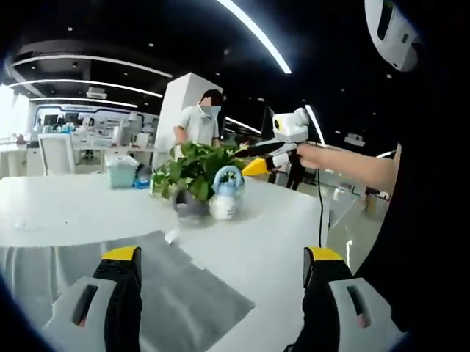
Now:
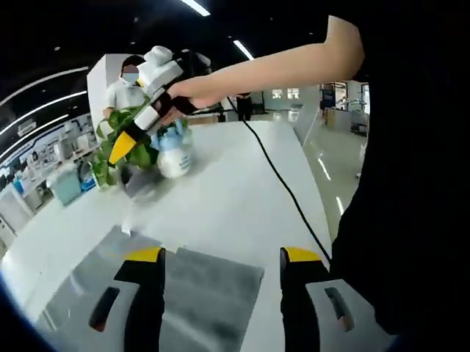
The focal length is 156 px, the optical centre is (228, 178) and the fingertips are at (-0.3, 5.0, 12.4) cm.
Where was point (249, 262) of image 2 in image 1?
[248, 296]
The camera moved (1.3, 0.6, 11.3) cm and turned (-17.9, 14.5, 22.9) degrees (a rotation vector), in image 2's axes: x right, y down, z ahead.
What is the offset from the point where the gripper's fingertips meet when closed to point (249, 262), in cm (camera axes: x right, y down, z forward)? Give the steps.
Match in image 1: (248, 296)
Lens distortion: too large to triangulate
Depth by eye ≈ 20.8 cm
Right of the camera ≈ 3.2 cm
Down from the camera ≈ 12.7 cm
Offset = (right, down, depth) - fingertips = (3.2, 12.7, 20.8) - (-0.3, 5.0, 12.4) = (3.5, 7.7, 8.4) cm
Between the fingers? no
